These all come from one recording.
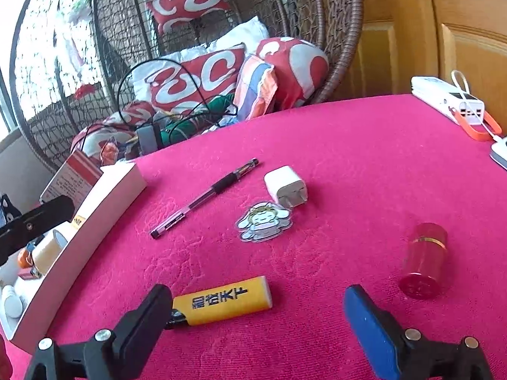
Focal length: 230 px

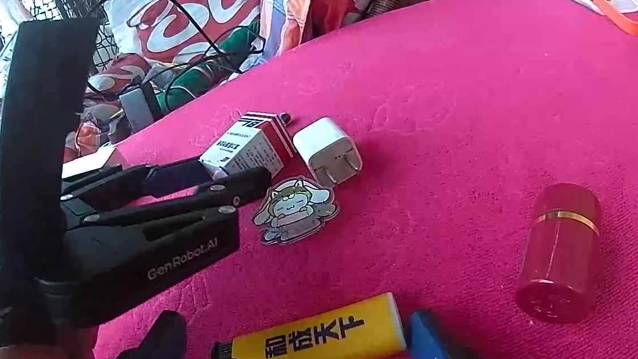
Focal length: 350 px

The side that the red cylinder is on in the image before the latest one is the right.
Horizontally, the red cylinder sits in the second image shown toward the right.
